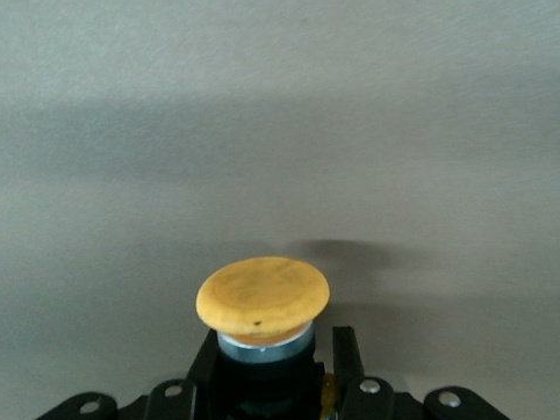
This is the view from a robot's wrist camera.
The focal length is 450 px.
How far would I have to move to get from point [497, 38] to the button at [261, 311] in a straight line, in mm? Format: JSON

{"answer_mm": 111}

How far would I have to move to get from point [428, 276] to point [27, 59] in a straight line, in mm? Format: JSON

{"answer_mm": 169}

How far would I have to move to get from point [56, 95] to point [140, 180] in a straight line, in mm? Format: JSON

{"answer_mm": 45}

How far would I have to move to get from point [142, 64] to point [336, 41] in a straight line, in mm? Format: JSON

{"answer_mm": 71}

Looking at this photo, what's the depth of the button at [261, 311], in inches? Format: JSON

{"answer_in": 5}

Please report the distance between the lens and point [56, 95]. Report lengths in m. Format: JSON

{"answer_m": 0.17}

